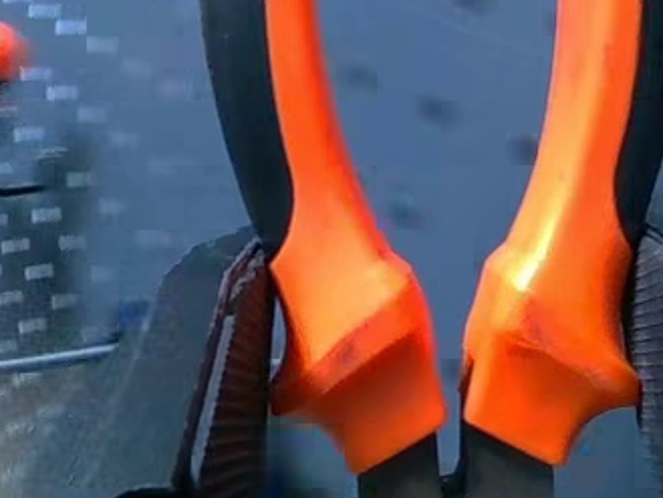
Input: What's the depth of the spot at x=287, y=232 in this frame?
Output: 8.3 cm or so.
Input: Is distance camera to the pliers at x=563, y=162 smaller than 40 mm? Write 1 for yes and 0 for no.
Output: 0
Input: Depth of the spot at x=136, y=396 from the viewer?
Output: It's 6.9 cm away.
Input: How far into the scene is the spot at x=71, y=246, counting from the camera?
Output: Roughly 31.9 cm from the viewpoint.
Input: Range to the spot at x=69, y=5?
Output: 30.3 cm or so.
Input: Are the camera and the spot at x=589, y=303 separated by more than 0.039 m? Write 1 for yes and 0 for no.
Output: 1
